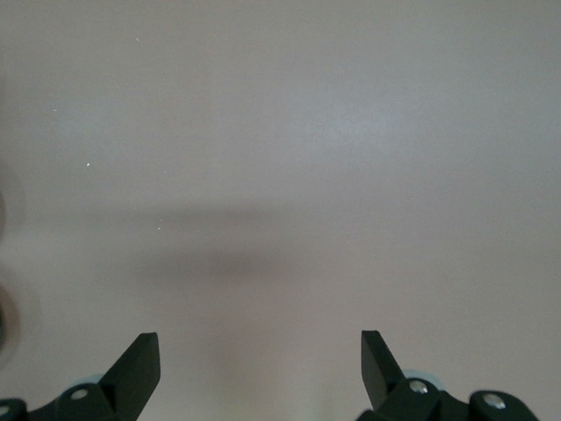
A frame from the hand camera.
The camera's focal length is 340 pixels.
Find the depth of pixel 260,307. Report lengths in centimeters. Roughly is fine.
approximately 60 cm
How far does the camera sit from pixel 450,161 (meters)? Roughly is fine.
approximately 0.55 m
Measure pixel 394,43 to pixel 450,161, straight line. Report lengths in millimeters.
approximately 207 mm
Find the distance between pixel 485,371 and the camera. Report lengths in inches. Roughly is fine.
approximately 24 in
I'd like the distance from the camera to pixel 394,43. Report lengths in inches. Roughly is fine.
approximately 21 in
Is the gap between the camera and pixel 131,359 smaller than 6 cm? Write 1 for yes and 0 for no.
0
